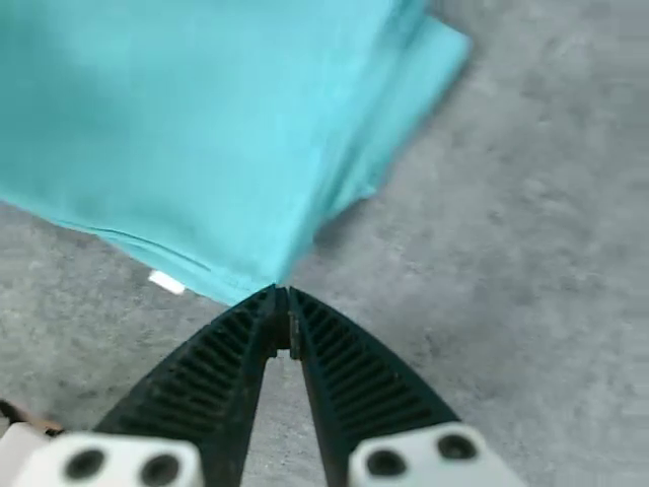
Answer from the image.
How far is the spot at pixel column 304, row 327 to the spot at pixel column 213, row 363? Use centimeters. Digits only.
2.4
Along the viewing direction, how far away is the small white tag at pixel column 165, row 282? Use centimeters. Digits only.
22.2
Determine the distance from the small white tag at pixel column 165, row 282 to the spot at pixel column 617, row 208. Use centimeters. Digits only.
20.7
Give me the depth of the spot at pixel column 38, row 26. Use centimeters. Digits only.
17.4
Distance from the spot at pixel column 544, row 32 to the spot at pixel column 383, row 192? Use centimeters. Digits only.
8.4
